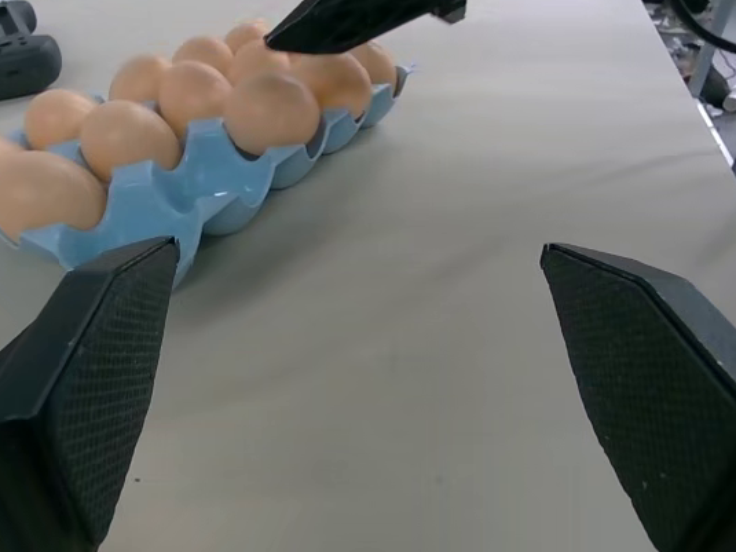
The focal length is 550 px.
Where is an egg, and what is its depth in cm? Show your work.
Pixel: (37, 187)
Edge pixels: (37, 152), (49, 224)
Size in pixels = √((49 − 37)² + (224 − 152)²) = 73 px
Real size ≈ 3.1 cm
Distance = focal length × real size ÷ size in pixels = 550 × 3.1 ÷ 73 = 23.4 cm
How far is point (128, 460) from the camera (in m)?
0.078
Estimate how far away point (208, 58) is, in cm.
30.6
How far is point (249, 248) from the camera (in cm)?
26.3
